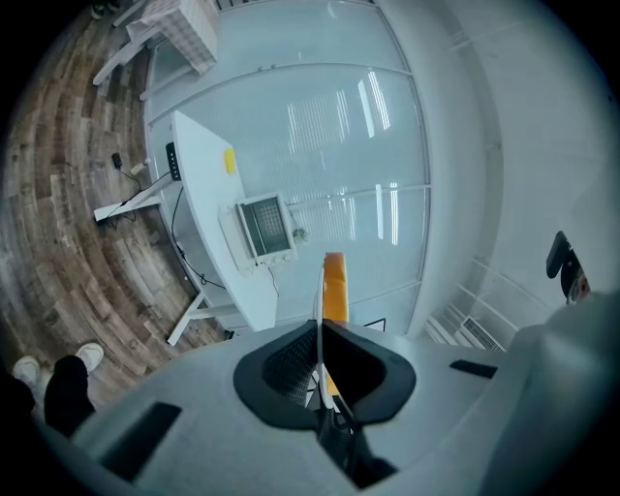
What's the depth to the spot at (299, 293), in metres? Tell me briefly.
Looks like 1.37 meters.

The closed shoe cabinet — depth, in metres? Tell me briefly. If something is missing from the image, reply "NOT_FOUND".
NOT_FOUND

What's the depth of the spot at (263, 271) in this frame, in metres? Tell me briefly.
That's 1.05 meters.

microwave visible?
yes

